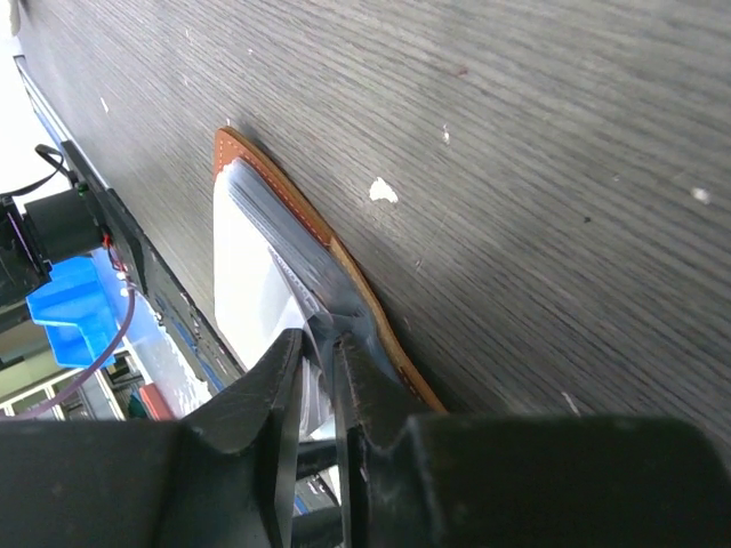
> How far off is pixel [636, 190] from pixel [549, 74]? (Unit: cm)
2.2 centimetres
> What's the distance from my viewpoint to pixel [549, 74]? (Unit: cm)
7.8 centimetres
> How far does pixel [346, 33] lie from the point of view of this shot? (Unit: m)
0.109 metres
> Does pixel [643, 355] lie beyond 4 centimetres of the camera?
yes
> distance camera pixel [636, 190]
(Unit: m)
0.075 metres
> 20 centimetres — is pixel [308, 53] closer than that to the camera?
yes
